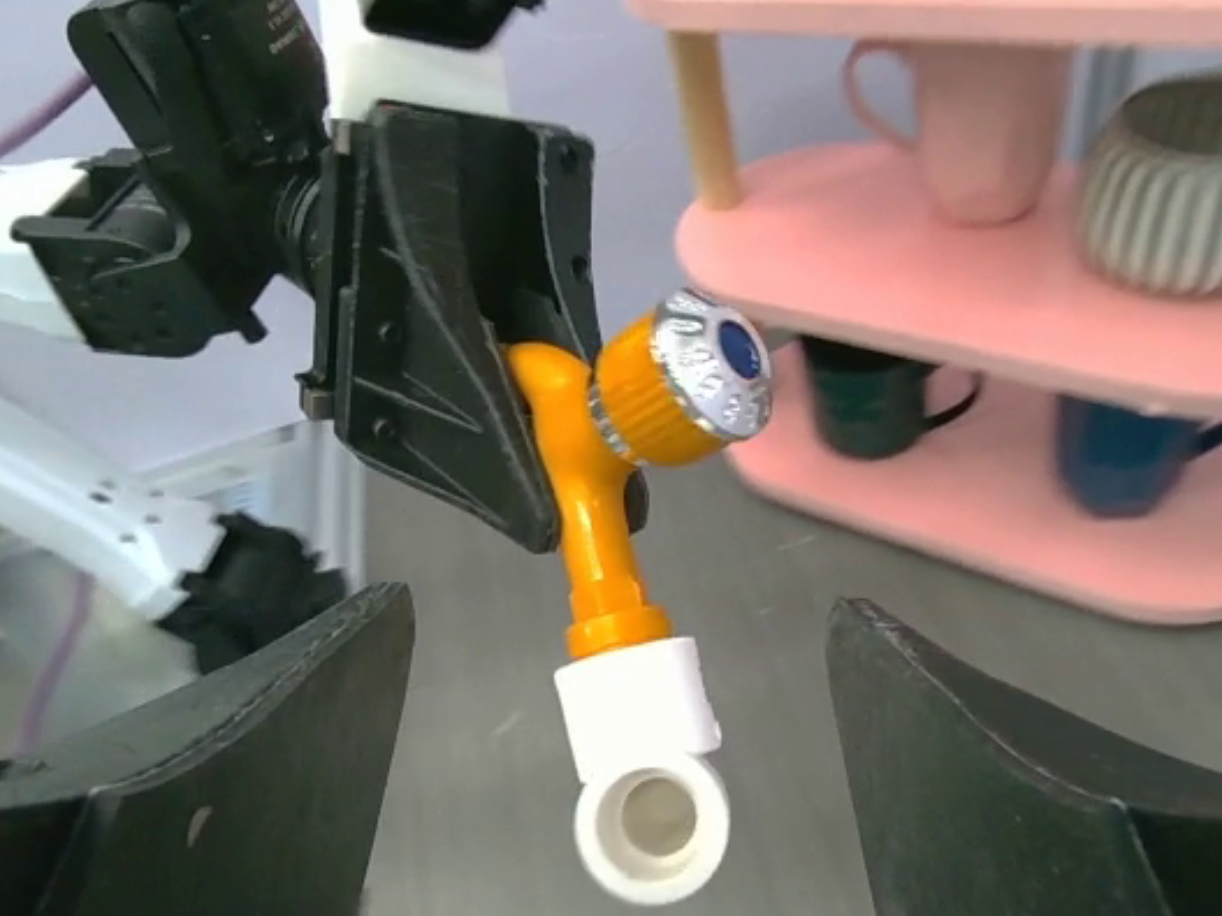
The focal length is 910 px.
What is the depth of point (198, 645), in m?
0.55
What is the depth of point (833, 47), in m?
0.71
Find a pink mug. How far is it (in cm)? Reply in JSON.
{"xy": [977, 114], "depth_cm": 46.3}
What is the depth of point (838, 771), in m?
0.52
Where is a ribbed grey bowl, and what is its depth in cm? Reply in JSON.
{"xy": [1197, 170], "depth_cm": 38.8}
